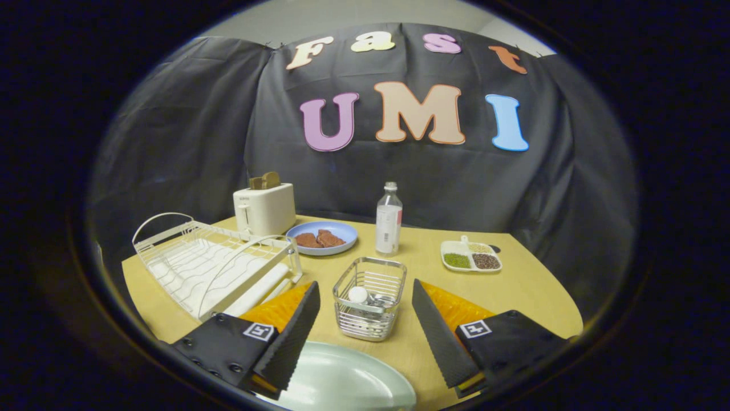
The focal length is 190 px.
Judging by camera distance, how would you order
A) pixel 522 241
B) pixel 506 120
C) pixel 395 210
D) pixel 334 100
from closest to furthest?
1. pixel 395 210
2. pixel 506 120
3. pixel 522 241
4. pixel 334 100

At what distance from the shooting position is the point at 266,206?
1.436ft

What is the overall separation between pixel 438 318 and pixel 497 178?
0.69 meters

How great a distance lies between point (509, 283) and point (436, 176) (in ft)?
1.62

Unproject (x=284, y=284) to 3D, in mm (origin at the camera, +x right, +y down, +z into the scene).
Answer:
(-149, 144, 284)

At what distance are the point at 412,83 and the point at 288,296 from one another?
32.71 inches

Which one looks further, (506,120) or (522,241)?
(522,241)

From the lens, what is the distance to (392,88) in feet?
1.92

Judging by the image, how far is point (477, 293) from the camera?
0.926 feet

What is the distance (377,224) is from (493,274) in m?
0.31

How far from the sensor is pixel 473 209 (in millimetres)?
628

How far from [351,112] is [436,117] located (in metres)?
0.34

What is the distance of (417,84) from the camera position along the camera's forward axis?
21.74 inches

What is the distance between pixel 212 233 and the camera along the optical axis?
0.47m

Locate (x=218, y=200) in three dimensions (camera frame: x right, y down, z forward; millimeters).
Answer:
(-753, -76, 712)

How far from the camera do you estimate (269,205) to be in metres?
0.45

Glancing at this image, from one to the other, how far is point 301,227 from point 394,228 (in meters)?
0.30

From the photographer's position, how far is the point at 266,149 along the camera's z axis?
81.3cm

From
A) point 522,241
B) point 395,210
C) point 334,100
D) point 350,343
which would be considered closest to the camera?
point 350,343

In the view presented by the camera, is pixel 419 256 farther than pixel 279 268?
Yes

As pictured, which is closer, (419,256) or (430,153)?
(419,256)

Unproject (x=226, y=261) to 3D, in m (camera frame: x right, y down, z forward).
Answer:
(-0.322, 0.125, 0.316)

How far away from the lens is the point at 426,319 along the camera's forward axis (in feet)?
0.33
